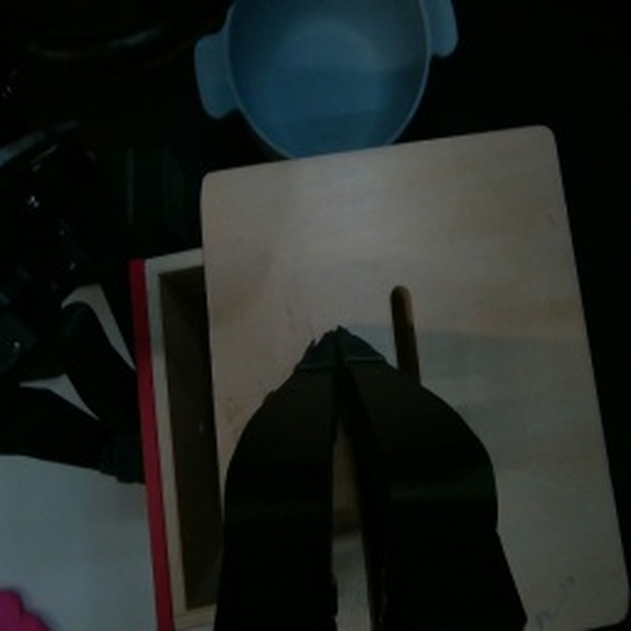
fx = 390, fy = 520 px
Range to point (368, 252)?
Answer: I'd say 13.4 centimetres.
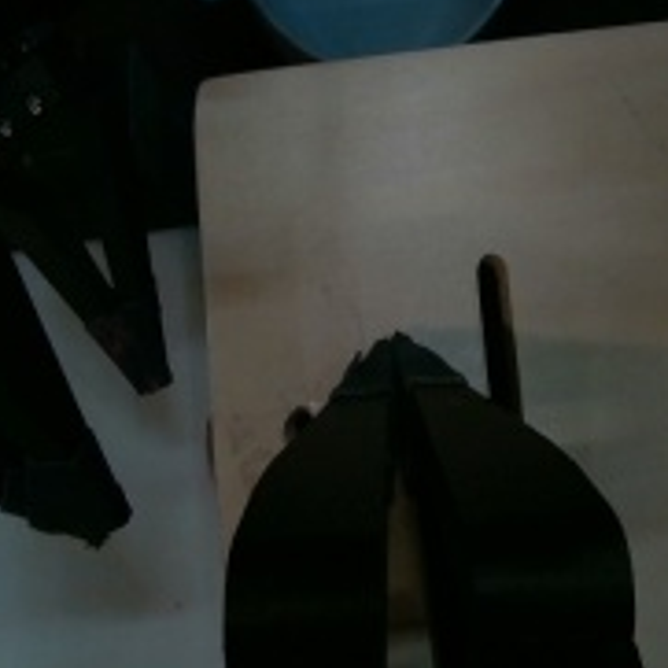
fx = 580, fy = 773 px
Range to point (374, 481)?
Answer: I'd say 8.7 centimetres.
